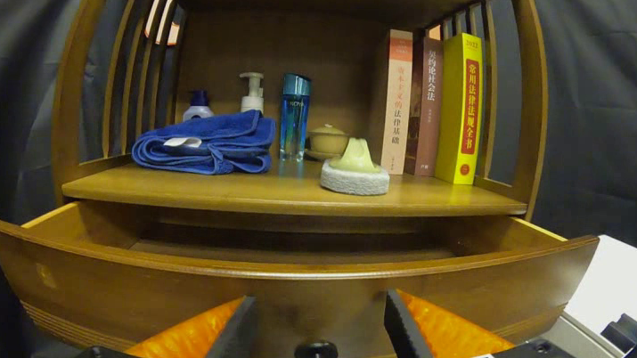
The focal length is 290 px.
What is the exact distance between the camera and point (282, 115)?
551 mm

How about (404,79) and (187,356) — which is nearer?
(187,356)

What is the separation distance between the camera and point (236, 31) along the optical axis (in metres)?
0.54

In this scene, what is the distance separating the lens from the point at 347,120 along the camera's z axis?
0.61m

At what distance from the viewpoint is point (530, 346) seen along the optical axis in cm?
6.2

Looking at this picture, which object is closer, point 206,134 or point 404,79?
point 206,134

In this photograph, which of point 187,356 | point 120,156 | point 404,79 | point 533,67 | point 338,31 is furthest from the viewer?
point 338,31

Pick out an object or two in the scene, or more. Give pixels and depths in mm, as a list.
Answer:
- countertop (289, 196): 283 mm
- folded blue towel (206, 150): 344 mm
- pump bottle (254, 94): 545 mm
- blue bottle (294, 115): 543 mm
- small lidded jar (327, 140): 533 mm

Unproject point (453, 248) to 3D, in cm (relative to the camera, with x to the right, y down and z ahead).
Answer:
(22.2, 13.1, 43.3)

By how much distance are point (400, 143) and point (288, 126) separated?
8.59 inches

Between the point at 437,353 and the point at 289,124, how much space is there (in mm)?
517

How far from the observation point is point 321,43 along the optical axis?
57.3cm

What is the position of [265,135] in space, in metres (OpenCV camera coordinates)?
(-0.076, -0.072, 0.414)

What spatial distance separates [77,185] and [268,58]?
1.546 feet

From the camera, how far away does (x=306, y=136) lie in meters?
0.58

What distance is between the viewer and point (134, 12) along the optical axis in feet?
0.99

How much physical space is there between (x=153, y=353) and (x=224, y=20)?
0.68 m

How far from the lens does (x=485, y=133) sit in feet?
1.29
